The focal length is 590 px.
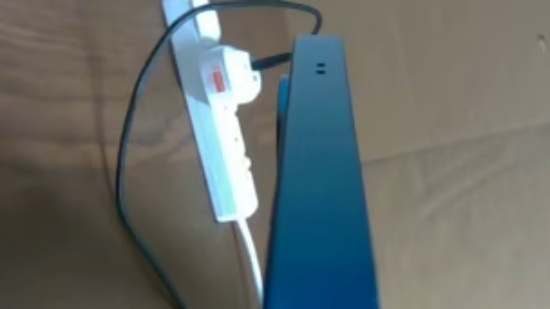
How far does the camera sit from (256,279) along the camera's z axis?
0.553 m

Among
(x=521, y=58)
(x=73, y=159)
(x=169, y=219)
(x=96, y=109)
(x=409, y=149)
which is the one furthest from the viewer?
(x=409, y=149)

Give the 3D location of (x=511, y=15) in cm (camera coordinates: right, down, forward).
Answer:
(33.6, -19.7, 83.1)

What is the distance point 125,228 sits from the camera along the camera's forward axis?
1.304ft

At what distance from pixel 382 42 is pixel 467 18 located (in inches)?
5.05

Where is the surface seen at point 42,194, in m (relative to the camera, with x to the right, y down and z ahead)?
(-0.127, 0.022, 0.329)

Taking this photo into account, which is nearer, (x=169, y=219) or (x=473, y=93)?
(x=169, y=219)

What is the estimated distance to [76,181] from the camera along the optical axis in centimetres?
35.9

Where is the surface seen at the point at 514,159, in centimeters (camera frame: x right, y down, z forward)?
(35.6, 0.8, 85.1)

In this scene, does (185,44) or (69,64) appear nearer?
(69,64)

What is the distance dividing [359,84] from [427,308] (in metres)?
0.375

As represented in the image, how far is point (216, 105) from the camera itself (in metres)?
0.521

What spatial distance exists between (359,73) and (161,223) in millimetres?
554

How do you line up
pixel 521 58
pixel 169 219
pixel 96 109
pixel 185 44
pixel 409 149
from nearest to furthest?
pixel 96 109 < pixel 169 219 < pixel 185 44 < pixel 521 58 < pixel 409 149

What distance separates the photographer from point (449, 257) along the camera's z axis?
90.0 cm

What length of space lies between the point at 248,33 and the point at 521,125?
41.5 centimetres

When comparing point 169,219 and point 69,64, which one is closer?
point 69,64

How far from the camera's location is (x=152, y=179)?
1.466 feet

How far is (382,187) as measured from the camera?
0.927 metres

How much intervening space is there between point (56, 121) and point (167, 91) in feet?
0.512

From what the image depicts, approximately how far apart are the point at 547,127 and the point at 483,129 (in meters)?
0.088

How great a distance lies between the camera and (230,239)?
55.5 centimetres

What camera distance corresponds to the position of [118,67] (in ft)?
1.434
